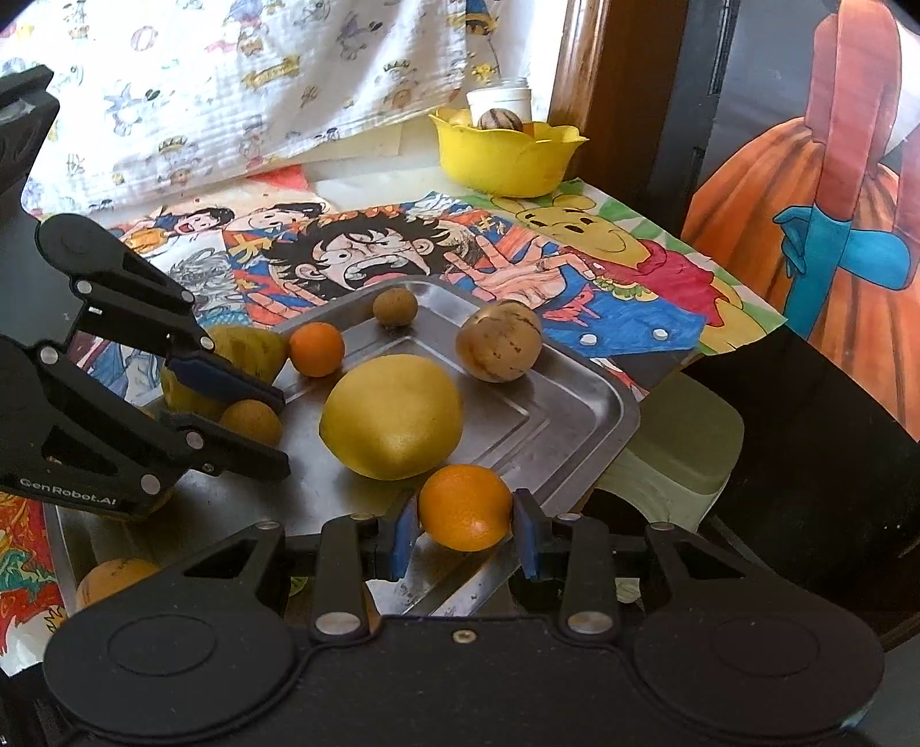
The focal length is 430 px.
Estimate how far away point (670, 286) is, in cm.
38.9
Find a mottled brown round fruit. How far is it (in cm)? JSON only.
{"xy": [499, 340], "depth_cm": 22.4}
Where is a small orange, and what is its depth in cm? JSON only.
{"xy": [464, 506], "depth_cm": 13.4}
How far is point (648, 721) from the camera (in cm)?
3.4
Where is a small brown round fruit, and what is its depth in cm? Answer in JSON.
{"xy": [250, 422], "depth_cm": 16.2}
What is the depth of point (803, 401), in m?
0.59
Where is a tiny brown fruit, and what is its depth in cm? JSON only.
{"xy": [395, 307], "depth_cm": 27.4}
